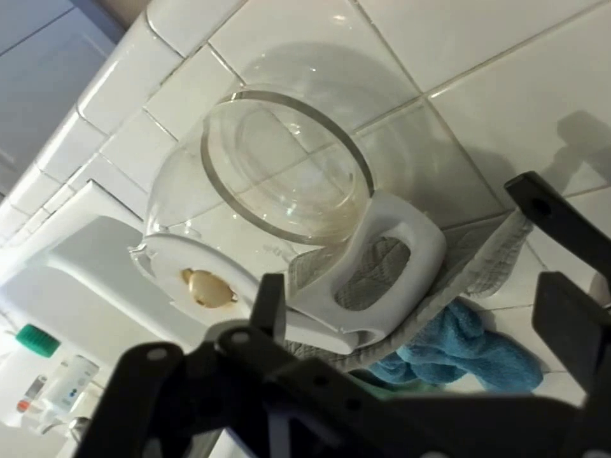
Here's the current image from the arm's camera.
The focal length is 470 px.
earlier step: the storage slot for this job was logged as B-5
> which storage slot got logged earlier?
the storage slot logged earlier was B-5.
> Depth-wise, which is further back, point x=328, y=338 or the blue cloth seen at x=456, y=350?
The blue cloth seen at x=456, y=350.
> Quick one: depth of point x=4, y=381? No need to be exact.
Approximately 122 centimetres.
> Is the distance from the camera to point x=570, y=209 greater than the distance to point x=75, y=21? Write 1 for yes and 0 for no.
0
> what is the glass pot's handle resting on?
a grey cloth or mat
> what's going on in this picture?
a glass coffee pot with a white handle is on a white tiled counter by a sink, with some cloths nearby and black gripper parts in front.
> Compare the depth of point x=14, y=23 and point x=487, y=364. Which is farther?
Point x=14, y=23.
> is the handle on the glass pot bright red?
no, it's white
